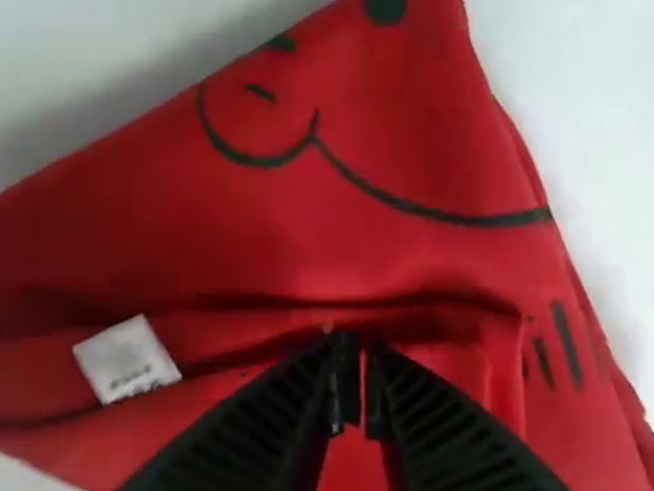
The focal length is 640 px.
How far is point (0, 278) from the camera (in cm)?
14.5
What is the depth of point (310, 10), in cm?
16.1
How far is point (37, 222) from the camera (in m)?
0.143
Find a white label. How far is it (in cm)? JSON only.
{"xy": [127, 360], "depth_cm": 14.3}
